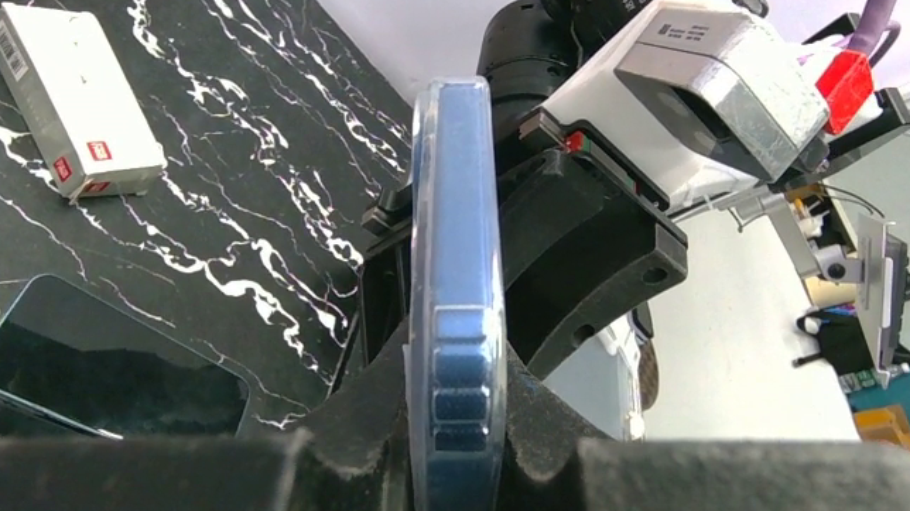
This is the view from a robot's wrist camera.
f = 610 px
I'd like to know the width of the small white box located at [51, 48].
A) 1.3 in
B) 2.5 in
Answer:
B)
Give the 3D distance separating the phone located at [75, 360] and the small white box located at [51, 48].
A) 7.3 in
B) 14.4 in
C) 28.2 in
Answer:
A)
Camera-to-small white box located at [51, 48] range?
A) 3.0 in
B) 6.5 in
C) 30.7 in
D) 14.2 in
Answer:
D)
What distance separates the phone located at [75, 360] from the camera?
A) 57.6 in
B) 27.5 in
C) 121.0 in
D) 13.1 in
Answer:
D)
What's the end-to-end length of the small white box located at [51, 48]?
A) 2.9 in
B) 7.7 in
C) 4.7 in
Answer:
C)
